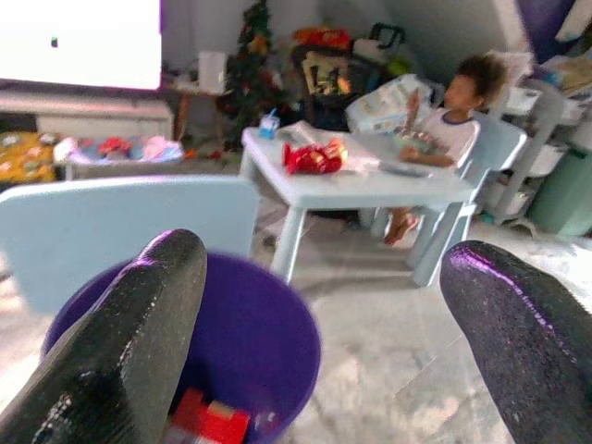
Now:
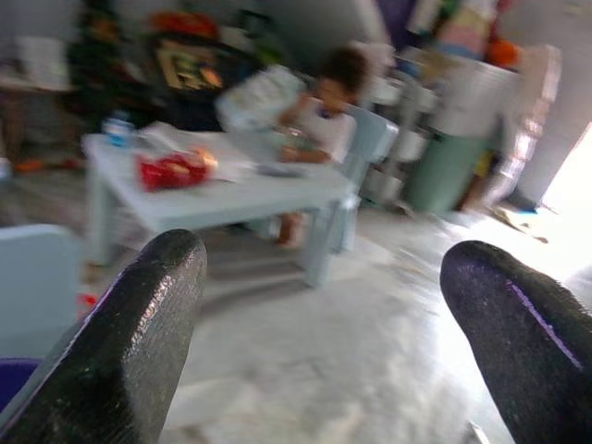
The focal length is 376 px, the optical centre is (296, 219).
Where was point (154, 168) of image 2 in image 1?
[298, 155]
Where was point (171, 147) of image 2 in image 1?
[310, 141]
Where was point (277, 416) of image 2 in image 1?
[376, 390]
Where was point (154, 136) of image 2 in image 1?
[297, 131]
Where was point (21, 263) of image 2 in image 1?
[222, 202]
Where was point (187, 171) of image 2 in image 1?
[324, 160]
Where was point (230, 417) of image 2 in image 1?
[335, 380]
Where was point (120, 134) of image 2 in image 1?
[269, 128]
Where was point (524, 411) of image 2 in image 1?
on the gripper
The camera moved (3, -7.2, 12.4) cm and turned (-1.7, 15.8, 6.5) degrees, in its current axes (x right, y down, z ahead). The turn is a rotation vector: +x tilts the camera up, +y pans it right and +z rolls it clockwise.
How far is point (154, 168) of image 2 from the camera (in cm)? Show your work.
Match in image 1: (298, 155)
Lens distortion: small
Without the rotation = (298, 155) rotated by (1.7, -15.8, -6.5) degrees = (183, 147)
Parallax in x = 183 - 154 = 29 px
Pixels from centre = 183 - 296 = -113 px
Depth = (focal length * move right - pixels from centre * move ahead) / parallax = (376 * 3 - (-113) * 12.4) / 29 = (1128 - (-1401.2)) / 29 = 2529.2 / 29 = 87.2 cm
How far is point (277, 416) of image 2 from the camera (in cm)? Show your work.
Match in image 1: (376, 390)
Lens distortion: small
Without the rotation = (376, 390) rotated by (1.7, -15.8, -6.5) degrees = (288, 368)
Parallax in y = 368 - 416 = -48 px
Pixels from centre = 368 - 219 = 149 px
Depth = (focal length * move down - pixels from centre * move ahead) / parallax = (376 * (-7.2) - 149 * 12.4) / (-48) = (-2707.2 - 1847.6) / (-48) = -4554.8 / (-48) = 94.9 cm
